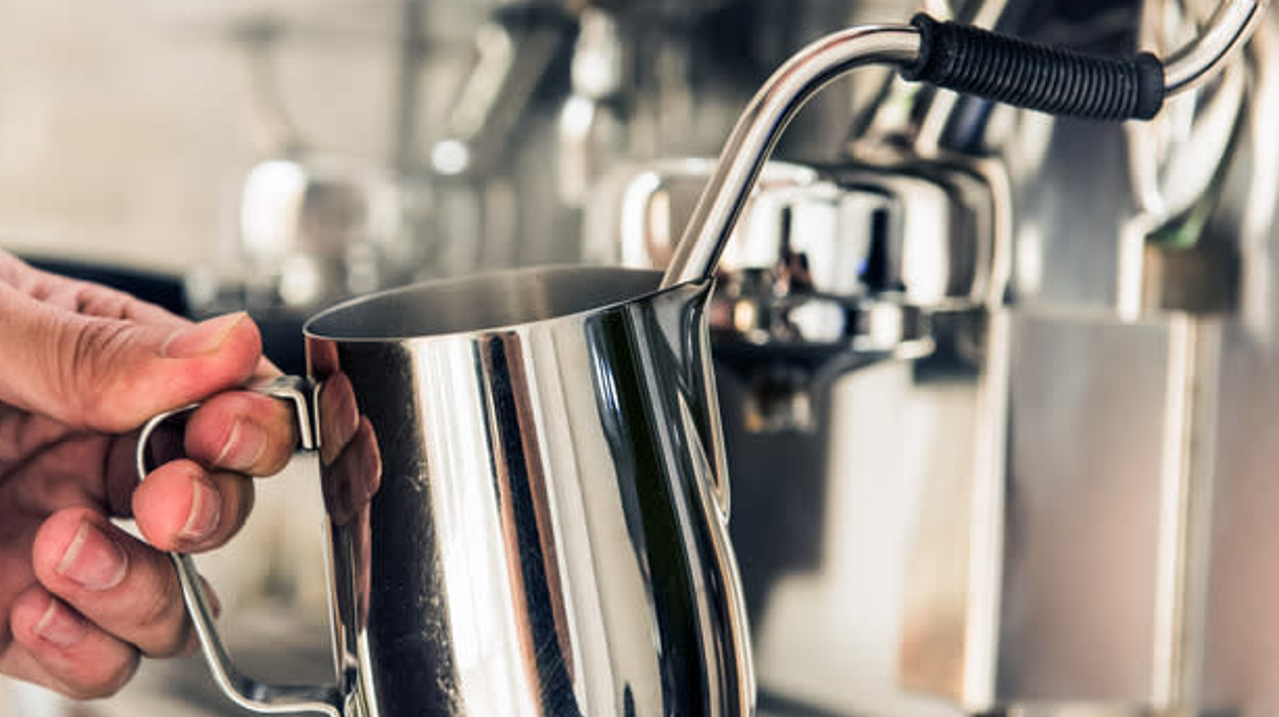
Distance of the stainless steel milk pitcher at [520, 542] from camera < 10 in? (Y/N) N
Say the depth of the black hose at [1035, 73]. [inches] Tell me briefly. Around 17.3 in.
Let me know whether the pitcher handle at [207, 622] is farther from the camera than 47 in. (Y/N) N
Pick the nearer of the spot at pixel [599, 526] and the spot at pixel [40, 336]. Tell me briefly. Pretty sure it's the spot at pixel [599, 526].
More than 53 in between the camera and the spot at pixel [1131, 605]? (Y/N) N
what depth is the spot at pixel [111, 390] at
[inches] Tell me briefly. About 19.9 in.
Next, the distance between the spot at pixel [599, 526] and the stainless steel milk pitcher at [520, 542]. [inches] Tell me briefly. About 0.6 in.
